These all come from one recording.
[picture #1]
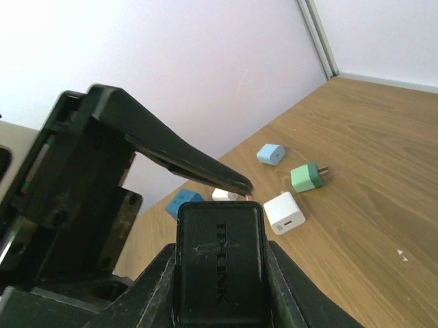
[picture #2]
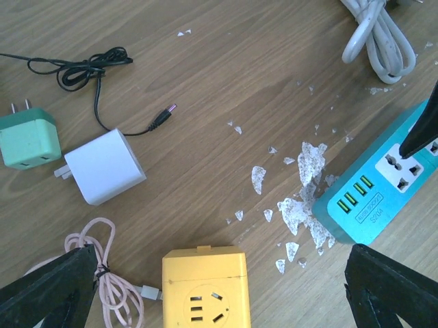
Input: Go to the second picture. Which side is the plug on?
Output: Left.
